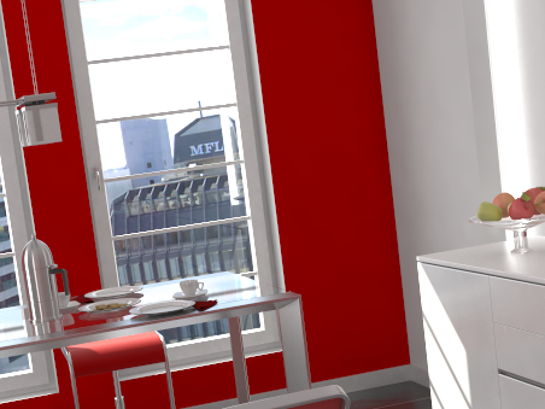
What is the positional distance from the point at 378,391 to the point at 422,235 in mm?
907

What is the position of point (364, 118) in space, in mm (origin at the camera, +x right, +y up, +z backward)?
(500, 465, -5961)

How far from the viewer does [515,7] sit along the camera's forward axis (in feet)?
16.6

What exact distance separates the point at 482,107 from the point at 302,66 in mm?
1121

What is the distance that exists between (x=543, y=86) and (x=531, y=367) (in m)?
1.47

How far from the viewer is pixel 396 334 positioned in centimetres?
607

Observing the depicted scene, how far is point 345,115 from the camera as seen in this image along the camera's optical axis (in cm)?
592

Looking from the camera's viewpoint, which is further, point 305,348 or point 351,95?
point 351,95

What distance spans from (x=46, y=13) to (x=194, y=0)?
0.82 m

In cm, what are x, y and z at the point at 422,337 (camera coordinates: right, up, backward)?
(82, -73, -592)

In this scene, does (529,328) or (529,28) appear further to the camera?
(529,28)

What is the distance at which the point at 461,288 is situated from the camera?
4.44 meters

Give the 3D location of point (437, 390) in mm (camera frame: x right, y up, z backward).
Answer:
(725, -823, -4767)

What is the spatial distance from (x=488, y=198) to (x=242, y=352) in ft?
5.46

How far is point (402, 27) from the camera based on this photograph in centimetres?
566

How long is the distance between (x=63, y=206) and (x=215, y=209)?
86cm

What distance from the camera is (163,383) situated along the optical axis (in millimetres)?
5637

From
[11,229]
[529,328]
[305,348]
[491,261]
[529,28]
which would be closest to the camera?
[305,348]

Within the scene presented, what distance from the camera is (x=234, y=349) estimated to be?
4.06m

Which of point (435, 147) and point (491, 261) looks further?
point (435, 147)

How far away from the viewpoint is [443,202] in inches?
216

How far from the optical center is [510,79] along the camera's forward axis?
516 centimetres

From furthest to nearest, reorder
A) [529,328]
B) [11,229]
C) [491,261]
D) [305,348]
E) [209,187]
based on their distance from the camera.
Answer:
1. [209,187]
2. [11,229]
3. [491,261]
4. [529,328]
5. [305,348]
